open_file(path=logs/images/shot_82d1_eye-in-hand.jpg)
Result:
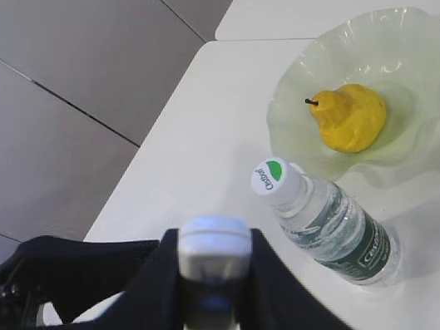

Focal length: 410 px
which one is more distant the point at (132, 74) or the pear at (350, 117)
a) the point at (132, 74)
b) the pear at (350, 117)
a
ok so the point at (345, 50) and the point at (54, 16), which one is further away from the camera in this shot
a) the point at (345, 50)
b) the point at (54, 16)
b
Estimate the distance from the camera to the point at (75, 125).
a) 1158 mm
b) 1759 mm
a
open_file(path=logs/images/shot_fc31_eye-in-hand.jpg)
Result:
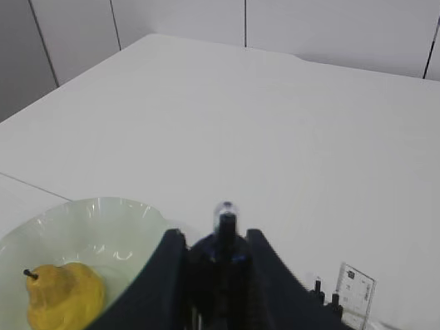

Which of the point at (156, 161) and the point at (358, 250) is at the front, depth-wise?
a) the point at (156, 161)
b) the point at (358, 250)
b
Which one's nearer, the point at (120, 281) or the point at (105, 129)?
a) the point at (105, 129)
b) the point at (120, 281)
b
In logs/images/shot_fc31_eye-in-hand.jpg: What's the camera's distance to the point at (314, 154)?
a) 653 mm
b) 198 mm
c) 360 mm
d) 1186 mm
a
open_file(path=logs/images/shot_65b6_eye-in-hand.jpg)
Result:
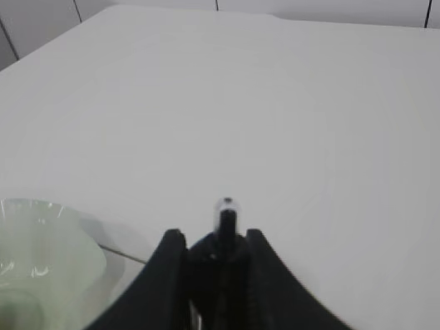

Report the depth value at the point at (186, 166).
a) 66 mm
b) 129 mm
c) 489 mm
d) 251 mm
c
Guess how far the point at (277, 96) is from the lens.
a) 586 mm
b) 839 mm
a
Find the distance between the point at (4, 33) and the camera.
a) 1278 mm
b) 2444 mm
a
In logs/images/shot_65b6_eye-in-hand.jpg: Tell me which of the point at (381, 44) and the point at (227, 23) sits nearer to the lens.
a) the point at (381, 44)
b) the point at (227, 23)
a
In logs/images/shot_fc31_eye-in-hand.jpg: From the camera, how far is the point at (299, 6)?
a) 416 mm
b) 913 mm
b
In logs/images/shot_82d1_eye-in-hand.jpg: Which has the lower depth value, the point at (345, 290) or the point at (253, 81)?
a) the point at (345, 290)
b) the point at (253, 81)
a
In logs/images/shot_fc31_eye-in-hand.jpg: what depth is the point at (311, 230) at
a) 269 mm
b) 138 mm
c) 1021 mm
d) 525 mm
d
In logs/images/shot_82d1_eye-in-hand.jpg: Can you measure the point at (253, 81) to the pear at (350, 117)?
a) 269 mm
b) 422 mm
a
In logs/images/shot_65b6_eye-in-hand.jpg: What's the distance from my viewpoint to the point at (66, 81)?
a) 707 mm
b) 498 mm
a
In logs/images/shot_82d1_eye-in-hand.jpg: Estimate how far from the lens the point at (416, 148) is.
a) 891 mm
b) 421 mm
b
